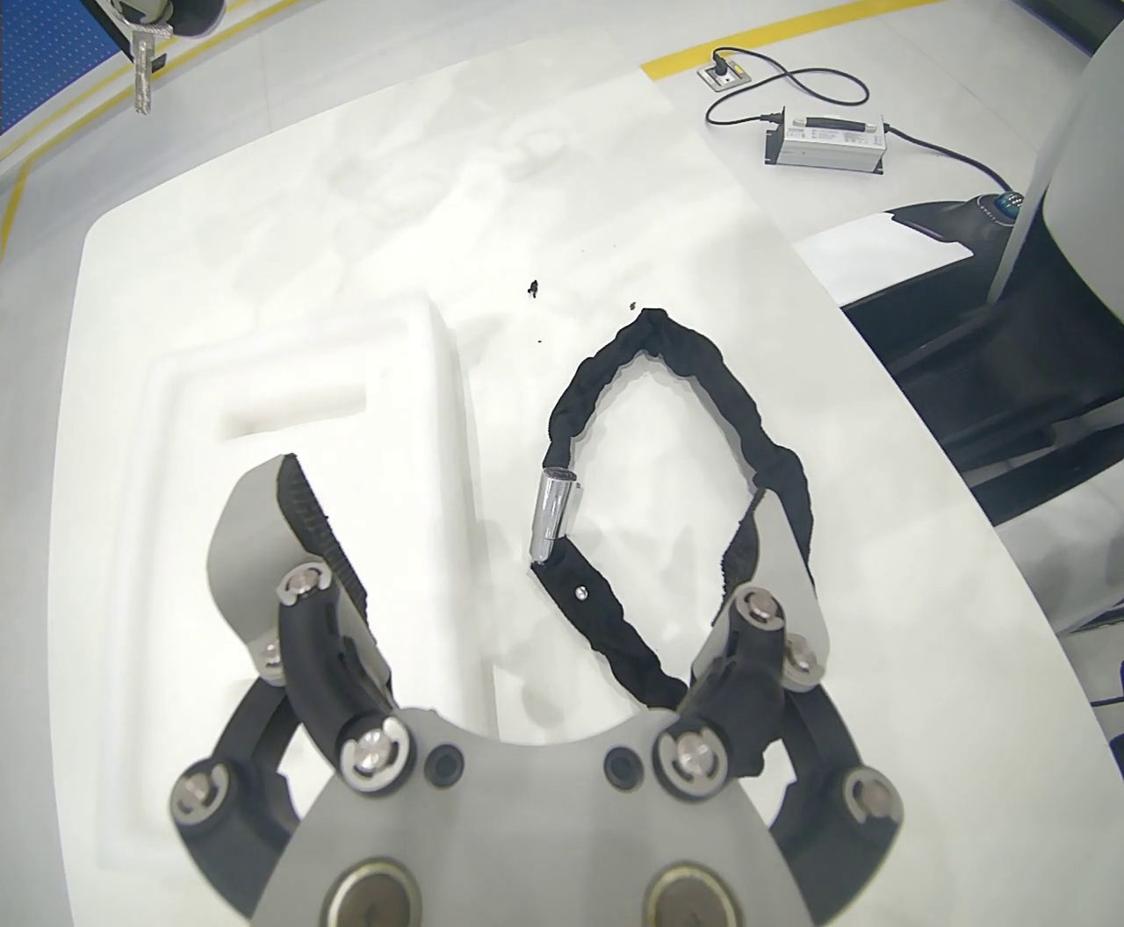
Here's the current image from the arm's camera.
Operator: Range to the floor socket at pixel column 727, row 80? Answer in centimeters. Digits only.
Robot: 111.7
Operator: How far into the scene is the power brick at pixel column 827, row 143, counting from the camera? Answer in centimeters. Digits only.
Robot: 93.3
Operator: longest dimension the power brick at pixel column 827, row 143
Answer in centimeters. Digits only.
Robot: 27.4
